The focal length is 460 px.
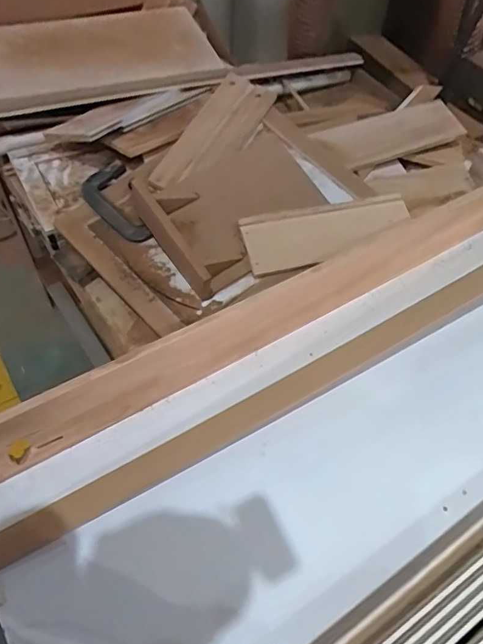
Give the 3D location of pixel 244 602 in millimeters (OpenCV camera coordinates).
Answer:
(4, 372, 563)

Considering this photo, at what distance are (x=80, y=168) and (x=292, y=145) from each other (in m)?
0.495

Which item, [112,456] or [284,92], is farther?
[284,92]

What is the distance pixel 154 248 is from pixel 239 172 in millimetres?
251

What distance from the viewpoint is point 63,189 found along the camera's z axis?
1035 millimetres

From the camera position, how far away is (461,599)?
55.0 centimetres

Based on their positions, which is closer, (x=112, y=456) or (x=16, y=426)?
(x=16, y=426)

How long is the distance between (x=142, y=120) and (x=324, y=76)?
0.663 m

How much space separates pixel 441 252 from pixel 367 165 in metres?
0.255

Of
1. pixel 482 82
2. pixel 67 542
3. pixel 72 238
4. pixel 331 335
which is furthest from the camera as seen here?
pixel 482 82

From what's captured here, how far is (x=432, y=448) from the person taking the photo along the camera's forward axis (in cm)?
73.7

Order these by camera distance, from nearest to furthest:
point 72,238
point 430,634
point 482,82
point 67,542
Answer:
point 430,634 < point 67,542 < point 72,238 < point 482,82

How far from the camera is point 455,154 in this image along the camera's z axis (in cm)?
121.9

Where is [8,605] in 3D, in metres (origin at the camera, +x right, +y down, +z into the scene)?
(-0.303, 0.368, 0.547)

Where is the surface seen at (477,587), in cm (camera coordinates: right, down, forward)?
(30.8, 34.6, 55.9)

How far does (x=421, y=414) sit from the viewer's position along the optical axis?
2.537 feet

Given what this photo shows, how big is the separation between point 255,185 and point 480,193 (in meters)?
0.429

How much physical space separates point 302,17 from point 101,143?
79.6 centimetres

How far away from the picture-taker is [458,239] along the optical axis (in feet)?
3.304

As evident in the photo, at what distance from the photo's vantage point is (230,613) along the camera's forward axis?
0.554 meters

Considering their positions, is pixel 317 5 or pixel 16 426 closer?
pixel 16 426

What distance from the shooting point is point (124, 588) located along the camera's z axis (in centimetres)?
57.3

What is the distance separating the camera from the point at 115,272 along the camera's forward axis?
88.8 cm
